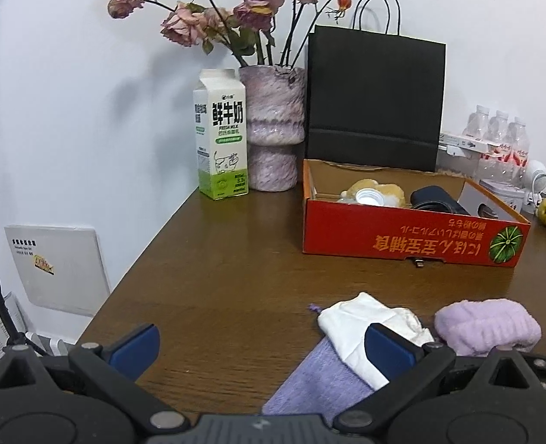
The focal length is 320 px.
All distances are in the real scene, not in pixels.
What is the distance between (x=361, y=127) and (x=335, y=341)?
0.437m

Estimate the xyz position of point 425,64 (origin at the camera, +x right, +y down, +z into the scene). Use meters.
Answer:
(0.281, -0.294, 0.496)

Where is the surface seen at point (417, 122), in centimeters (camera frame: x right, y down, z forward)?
(27.1, -18.9, 54.2)

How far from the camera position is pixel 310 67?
0.539 metres

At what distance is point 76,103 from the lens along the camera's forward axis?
679 mm

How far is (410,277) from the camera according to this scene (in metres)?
0.355

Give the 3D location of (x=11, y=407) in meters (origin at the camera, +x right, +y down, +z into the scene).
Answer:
(-0.058, 0.040, 0.044)

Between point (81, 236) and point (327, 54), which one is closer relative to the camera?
point (327, 54)

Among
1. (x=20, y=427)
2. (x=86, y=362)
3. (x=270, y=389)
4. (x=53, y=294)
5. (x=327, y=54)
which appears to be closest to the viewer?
(x=20, y=427)

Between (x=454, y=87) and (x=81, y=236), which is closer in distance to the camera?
(x=454, y=87)

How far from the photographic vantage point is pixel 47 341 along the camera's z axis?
99.0cm

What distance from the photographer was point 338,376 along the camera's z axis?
0.215m

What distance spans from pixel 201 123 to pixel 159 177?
0.262 m

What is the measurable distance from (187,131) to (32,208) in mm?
586

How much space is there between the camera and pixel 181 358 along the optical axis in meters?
0.233

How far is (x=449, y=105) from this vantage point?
62.7 cm

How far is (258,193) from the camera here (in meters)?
0.611

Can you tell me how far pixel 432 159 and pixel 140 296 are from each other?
0.550 metres

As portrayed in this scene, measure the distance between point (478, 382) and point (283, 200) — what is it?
0.516 metres

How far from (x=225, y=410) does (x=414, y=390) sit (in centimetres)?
16.4

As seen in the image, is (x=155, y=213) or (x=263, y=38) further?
(x=155, y=213)

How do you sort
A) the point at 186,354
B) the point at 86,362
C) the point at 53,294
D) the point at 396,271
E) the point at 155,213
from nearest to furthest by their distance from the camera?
the point at 86,362
the point at 186,354
the point at 396,271
the point at 155,213
the point at 53,294

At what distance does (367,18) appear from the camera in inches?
22.54
